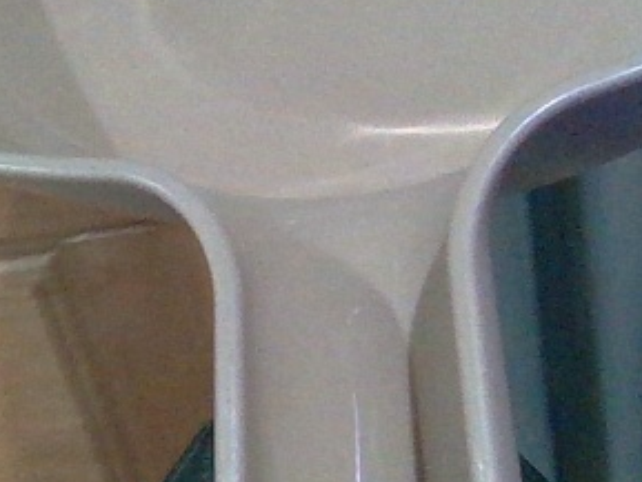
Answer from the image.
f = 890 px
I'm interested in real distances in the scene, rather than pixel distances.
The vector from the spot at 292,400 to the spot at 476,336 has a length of 2.1 centimetres.
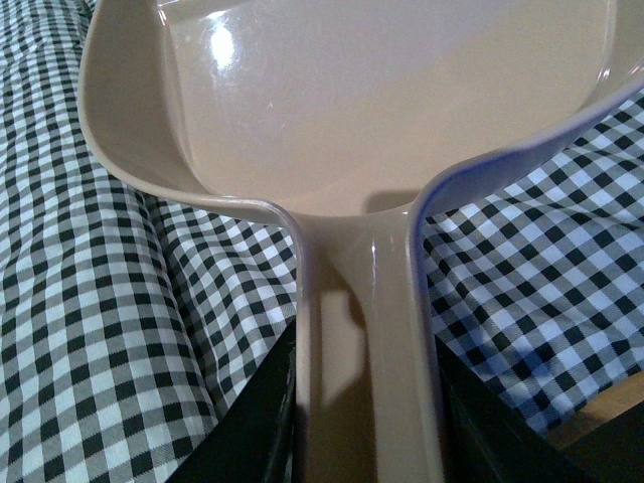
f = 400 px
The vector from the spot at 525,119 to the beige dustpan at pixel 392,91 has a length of 5.6 centimetres.
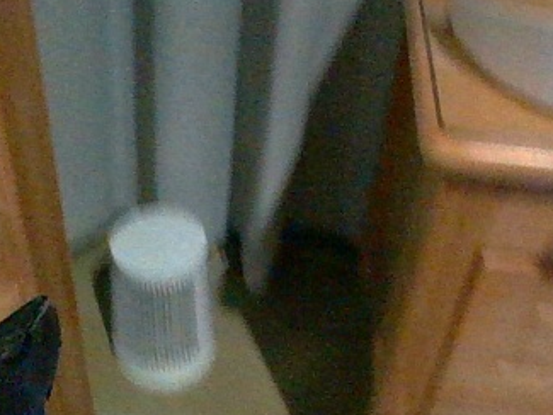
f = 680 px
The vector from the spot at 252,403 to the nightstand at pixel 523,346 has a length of 42.0 centimetres.
